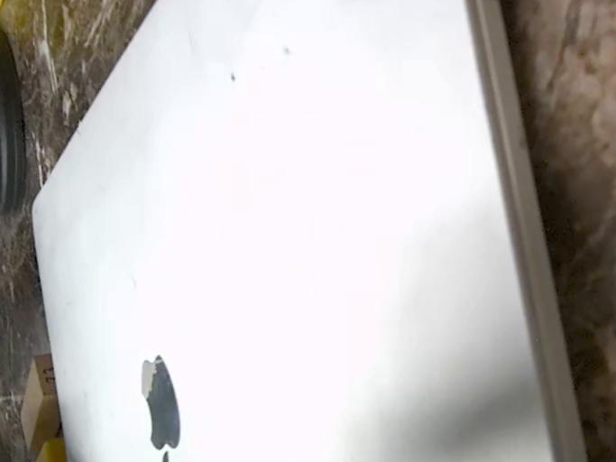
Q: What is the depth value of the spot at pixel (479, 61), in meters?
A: 0.099 m.
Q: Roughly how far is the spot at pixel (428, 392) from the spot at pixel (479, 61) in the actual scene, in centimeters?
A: 5.4 cm.
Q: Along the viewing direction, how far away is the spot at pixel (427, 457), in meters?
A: 0.107 m.
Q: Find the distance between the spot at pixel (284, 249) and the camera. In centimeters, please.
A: 14.5 cm.
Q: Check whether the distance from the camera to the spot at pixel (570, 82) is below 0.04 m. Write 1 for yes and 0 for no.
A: 0
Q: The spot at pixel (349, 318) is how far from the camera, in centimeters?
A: 12.4 cm.
